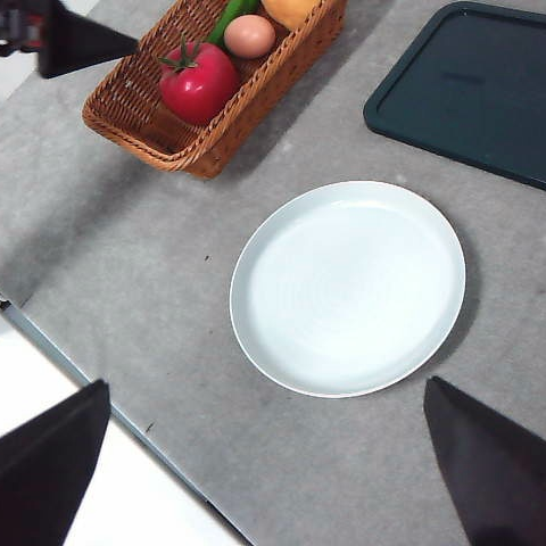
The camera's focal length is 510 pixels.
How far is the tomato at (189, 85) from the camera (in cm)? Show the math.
Actual span ≈ 7.4 cm
Endpoints: (168, 106), (222, 53)
Span in the image = √((222 - 168)² + (106 - 53)²) = 76 px
Distance = focal length · actual span / span in the image = 510 · 7.4 / 76 = 49.7 cm
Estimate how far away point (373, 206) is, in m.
0.434
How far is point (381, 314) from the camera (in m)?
0.389
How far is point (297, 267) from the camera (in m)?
0.437
